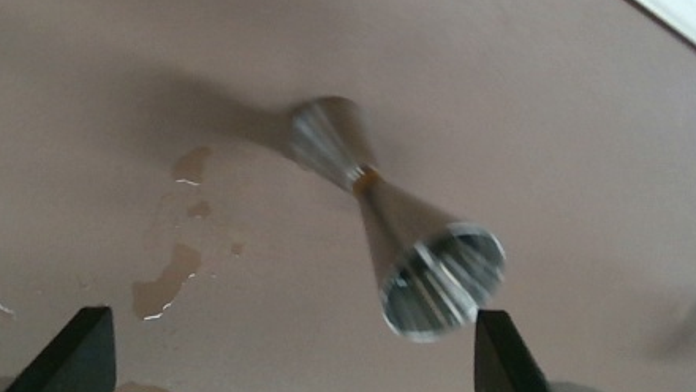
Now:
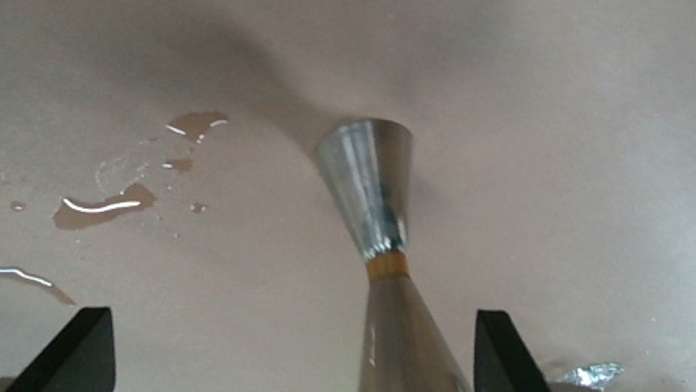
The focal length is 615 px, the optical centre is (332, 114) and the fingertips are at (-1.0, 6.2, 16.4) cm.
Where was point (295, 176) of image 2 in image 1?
[289, 180]
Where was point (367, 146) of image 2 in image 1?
[317, 117]
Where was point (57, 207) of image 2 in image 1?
[132, 297]
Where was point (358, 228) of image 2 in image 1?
[336, 176]
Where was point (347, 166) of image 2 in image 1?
[308, 140]
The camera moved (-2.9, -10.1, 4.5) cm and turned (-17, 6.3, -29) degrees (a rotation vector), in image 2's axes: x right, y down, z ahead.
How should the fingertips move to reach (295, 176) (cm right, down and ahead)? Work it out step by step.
Same point in image 1: (289, 180)
Lens distortion: small
With the camera's turn undone = (289, 180) rotated by (17, -6.3, 29) degrees = (240, -45)
Shift in y = -45 - 176 = -221 px
Pixels from centre = -45 - 114 = -159 px
Depth = (focal length * move down - pixels from centre * move ahead) / shift = (615 * (-10.1) - (-159) * 4.5) / (-221) = (-6211.5 - (-715.5)) / (-221) = -5496 / (-221) = 24.9 cm
Right of the camera = (x - centre x) * depth / focal length = (295 - 332) * 24.9 / 615 = -1.5 cm
Down from the camera = (y - centre y) * depth / focal length = (176 - 114) * 24.9 / 615 = 2.5 cm
From the fingertips = (right, down, depth) - fingertips = (-1.5, 2.5, 24.9) - (-1.0, 6.2, 16.4) = (-0.5, -3.7, 8.5) cm
If I closed now, would that point be between the fingertips? no
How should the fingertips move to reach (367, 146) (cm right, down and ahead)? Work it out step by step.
Same point in image 1: (317, 117)
Lens distortion: small
With the camera's turn undone = (317, 117) rotated by (17, -6.3, 29) degrees = (297, -89)
Shift in y = -89 - 146 = -235 px
Pixels from centre = -89 - 114 = -203 px
Depth = (focal length * move down - pixels from centre * move ahead) / shift = (615 * (-10.1) - (-203) * 4.5) / (-235) = (-6211.5 - (-913.5)) / (-235) = -5298 / (-235) = 22.5 cm
Right of the camera = (x - centre x) * depth / focal length = (367 - 332) * 22.5 / 615 = 1.3 cm
Down from the camera = (y - centre y) * depth / focal length = (146 - 114) * 22.5 / 615 = 1.2 cm
From the fingertips = (right, down, depth) - fingertips = (1.3, 1.2, 22.5) - (-1.0, 6.2, 16.4) = (2.3, -5.0, 6.1) cm
If I closed now, would that point be between the fingertips? no
